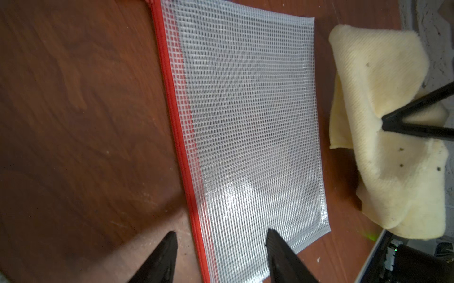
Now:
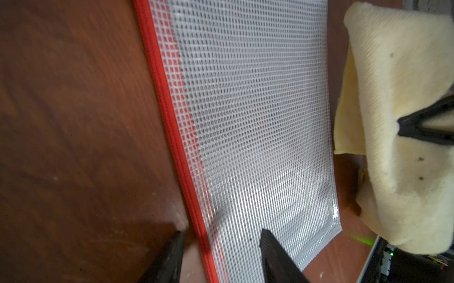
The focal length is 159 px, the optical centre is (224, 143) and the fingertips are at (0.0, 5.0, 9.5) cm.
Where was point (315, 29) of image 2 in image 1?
[302, 46]
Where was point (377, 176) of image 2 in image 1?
[362, 164]
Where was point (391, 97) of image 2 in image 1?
[372, 98]
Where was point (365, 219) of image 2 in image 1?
[366, 211]
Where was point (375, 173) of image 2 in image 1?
[360, 162]
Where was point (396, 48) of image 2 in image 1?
[371, 59]
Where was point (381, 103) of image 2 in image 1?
[360, 103]
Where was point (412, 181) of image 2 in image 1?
[393, 168]
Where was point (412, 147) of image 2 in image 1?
[394, 140]
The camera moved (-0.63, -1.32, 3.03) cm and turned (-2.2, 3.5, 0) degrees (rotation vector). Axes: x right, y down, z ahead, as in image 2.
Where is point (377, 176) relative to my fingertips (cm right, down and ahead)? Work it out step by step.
Match in image 1: (362, 164)
Lens distortion: small
Corrected for the turn = (362, 164) rotated by (2.2, -3.5, 0) degrees = (345, 157)
Disparity in x = 345 − 377 = -32 px
Pixels from centre = 345 − 224 = 121 px
Depth = (focal length × move right − pixels from centre × move ahead) ÷ disparity = (159 × (-0.63) − 121 × 3.03) ÷ (-32) = (-100.17 − 366.63) ÷ (-32) = -466.8 ÷ (-32) = 14.6 cm
Right of the camera = (x − centre x) × depth ÷ focal length = (377 − 224) × 14.6 ÷ 159 = 14.0 cm
Down from the camera = (y − centre y) × depth ÷ focal length = (176 − 143) × 14.6 ÷ 159 = 3.0 cm
Offset = (right, down, depth) − fingertips = (14.0, 3.0, 14.6) − (0.0, 5.0, 9.5) = (14.0, -2.0, 5.1) cm
Would the fingertips close on that exact spot? no
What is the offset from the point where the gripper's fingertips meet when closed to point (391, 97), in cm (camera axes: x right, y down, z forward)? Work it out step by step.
Match in image 1: (372, 98)
Lens distortion: small
Corrected for the turn = (372, 98) rotated by (2.2, -3.5, 0) degrees = (356, 94)
Disparity in x = 356 − 391 = -35 px
Pixels from centre = 356 − 224 = 132 px
Depth = (focal length × move right − pixels from centre × move ahead) ÷ disparity = (159 × (-0.63) − 132 × 3.03) ÷ (-35) = (-100.17 − 399.96) ÷ (-35) = -500.13 ÷ (-35) = 14.3 cm
Right of the camera ≈ 15.1 cm
Down from the camera ≈ -3.9 cm
Offset = (right, down, depth) − fingertips = (15.1, -3.9, 14.3) − (0.0, 5.0, 9.5) = (15.1, -8.9, 4.8) cm
Would the fingertips close on that exact spot? no
